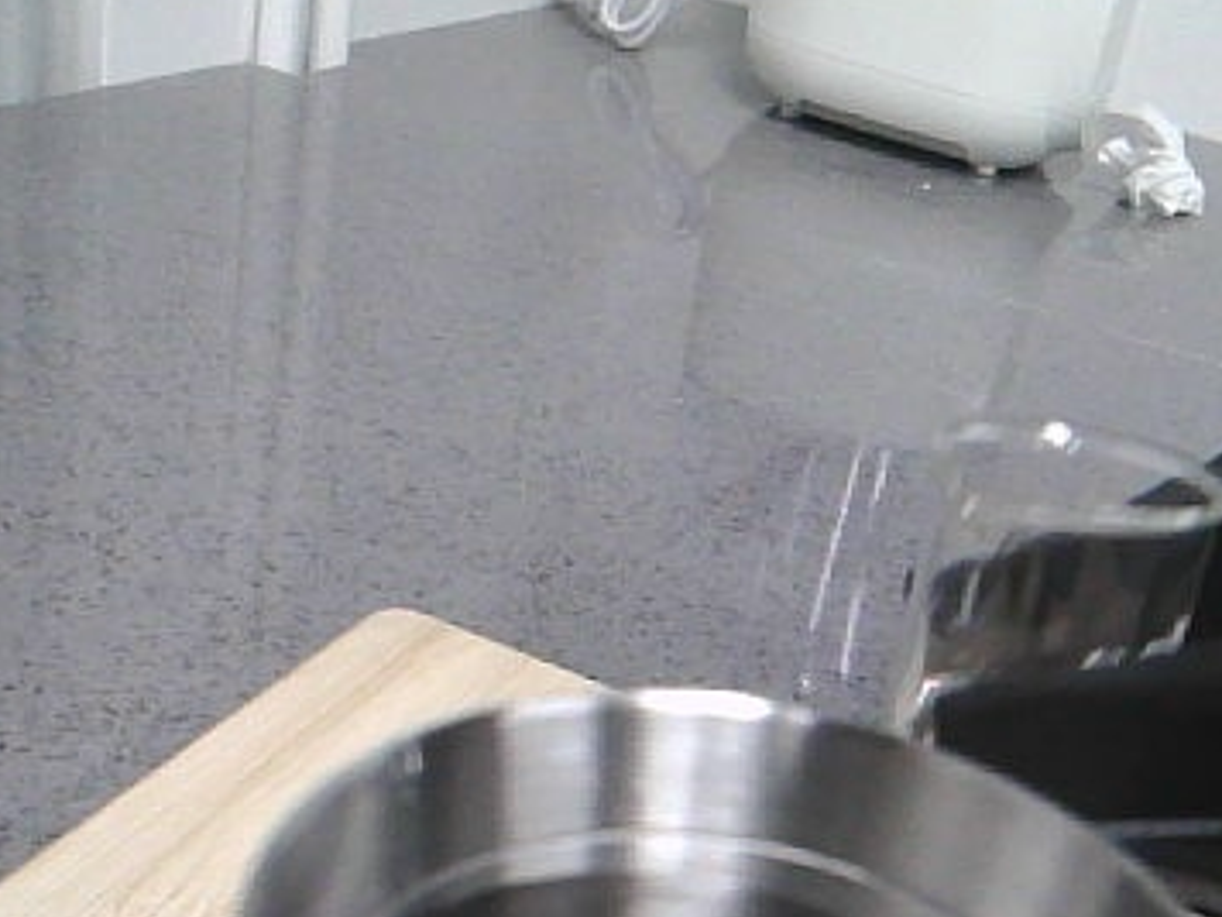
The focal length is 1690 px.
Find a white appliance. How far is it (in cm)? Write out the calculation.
Location: (962, 56)
Edges: (753, 63), (1113, 63)
Size in the image = 1113 − 753 = 360 px
Physical size ≈ 20.6 cm
Distance from the camera = focal length × physical size / size in the image = 1690 × 20.6 / 360 = 96.7 cm
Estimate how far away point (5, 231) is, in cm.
56.0
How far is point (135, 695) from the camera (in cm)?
35.0
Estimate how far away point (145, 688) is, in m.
0.35
